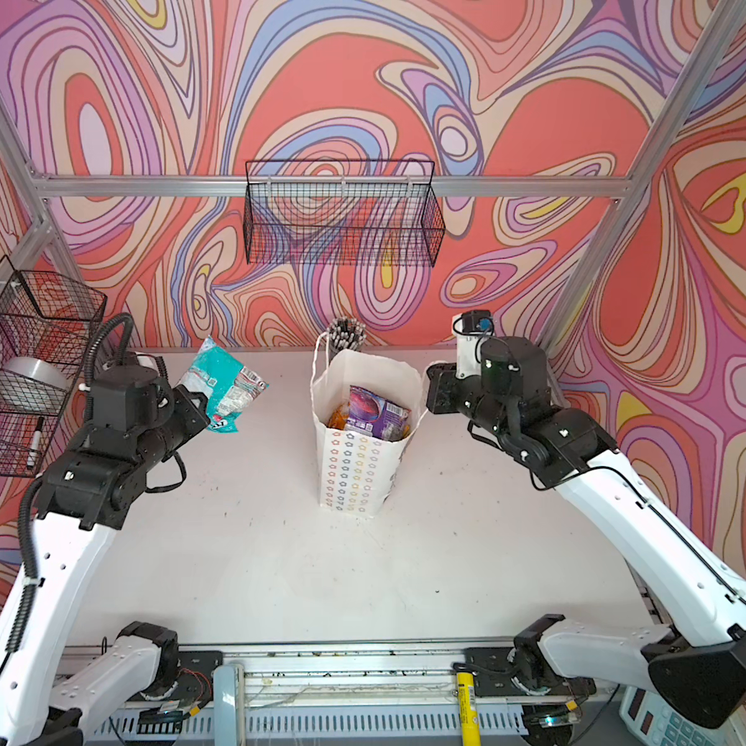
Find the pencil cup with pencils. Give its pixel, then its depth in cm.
(345, 333), 101.2 cm
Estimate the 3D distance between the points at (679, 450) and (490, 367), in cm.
55.4
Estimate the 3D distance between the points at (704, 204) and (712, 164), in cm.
6.3
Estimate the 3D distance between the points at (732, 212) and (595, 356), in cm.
40.2
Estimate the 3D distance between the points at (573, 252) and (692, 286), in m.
0.318
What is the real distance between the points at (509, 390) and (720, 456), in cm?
49.1
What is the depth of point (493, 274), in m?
1.122
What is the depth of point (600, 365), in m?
1.052
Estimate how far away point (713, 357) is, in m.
0.747
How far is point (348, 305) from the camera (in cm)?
118.5
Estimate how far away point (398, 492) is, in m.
0.968
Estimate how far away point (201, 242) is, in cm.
103.9
